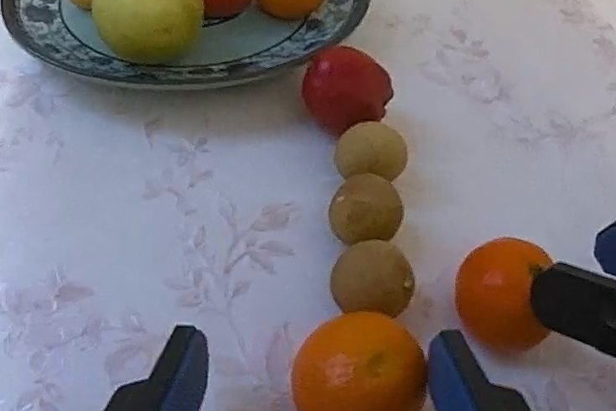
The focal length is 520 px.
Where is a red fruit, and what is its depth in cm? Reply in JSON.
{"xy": [346, 87], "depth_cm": 17.6}
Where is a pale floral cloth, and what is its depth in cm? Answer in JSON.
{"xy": [1, 221], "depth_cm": 14.9}
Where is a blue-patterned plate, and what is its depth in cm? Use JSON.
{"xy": [328, 28], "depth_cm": 21.6}
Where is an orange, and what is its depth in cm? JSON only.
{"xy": [359, 377], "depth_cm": 11.3}
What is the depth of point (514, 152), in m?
0.21
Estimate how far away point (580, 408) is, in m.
0.15
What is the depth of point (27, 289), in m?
0.14
